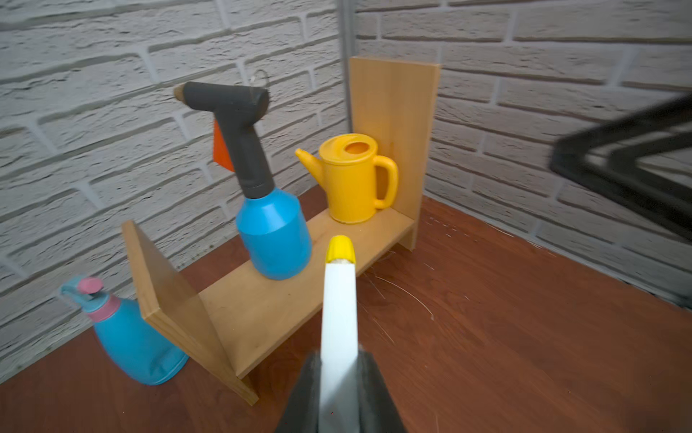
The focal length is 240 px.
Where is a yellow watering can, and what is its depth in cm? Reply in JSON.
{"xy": [344, 170], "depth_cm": 37.8}
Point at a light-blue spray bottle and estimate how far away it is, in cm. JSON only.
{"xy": [145, 355], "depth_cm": 32.0}
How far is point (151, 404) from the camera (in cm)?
34.6
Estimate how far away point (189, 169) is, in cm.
48.2
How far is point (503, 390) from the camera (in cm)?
31.2
